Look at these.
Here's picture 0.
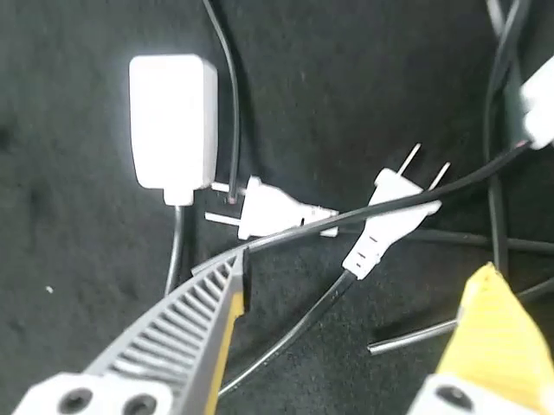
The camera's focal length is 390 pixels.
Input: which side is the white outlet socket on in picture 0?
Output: left
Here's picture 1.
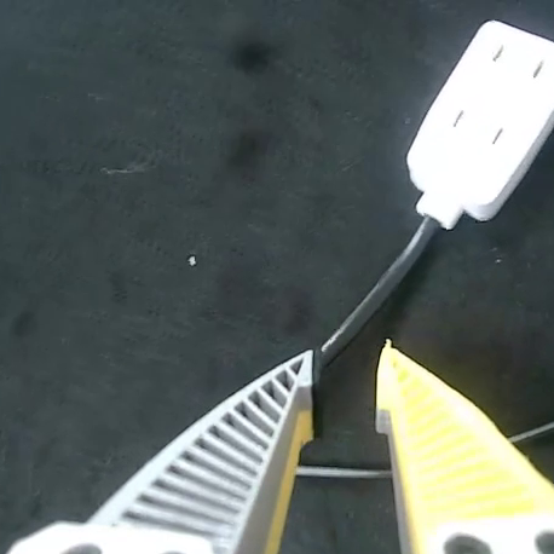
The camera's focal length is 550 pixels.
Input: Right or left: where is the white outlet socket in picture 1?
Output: right
